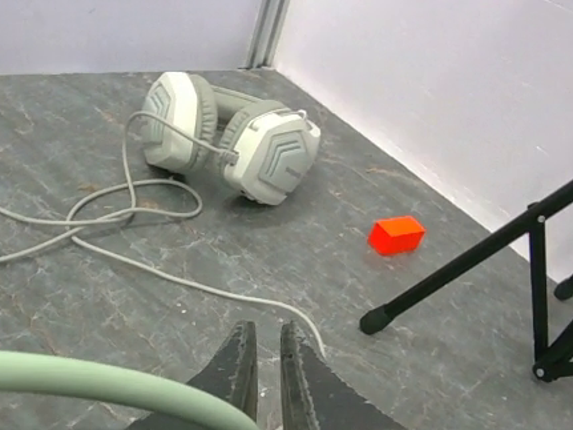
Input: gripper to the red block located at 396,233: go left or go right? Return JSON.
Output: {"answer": "right"}
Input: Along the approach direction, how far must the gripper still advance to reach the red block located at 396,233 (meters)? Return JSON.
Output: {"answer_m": 0.299}
